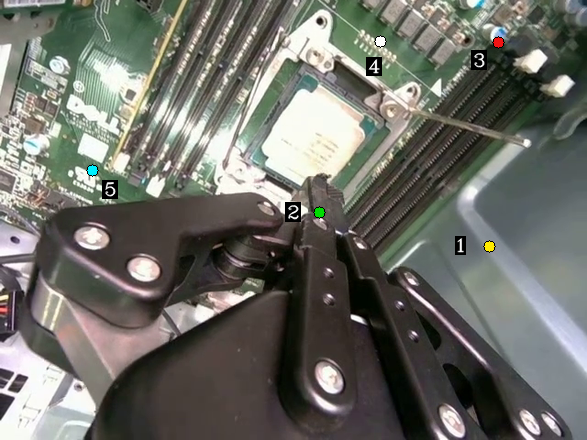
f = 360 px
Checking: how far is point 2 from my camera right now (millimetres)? 144 millimeters
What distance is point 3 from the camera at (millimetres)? 163 millimeters
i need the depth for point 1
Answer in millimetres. 180 millimeters
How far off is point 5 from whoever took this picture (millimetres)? 198 millimeters
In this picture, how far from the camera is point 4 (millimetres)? 168 millimeters
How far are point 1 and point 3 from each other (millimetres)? 95 millimeters
